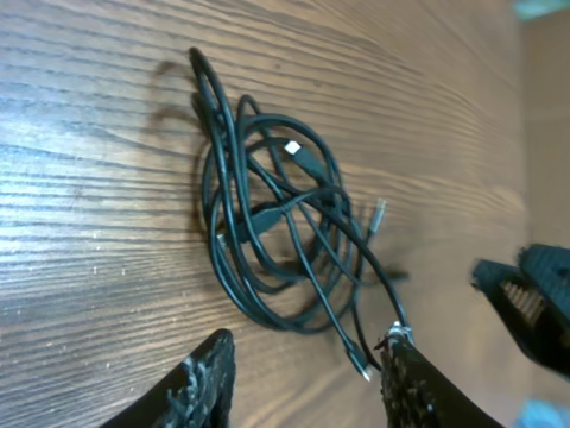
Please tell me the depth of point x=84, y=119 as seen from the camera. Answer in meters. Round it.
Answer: 0.18 m.
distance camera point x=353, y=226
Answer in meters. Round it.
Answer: 0.31 m.
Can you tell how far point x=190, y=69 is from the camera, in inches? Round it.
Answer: 9 in.
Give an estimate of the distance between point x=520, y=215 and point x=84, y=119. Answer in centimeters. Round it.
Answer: 80 cm.
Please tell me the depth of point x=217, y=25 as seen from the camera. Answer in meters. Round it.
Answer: 0.23 m.
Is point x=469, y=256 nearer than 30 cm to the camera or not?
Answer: No.
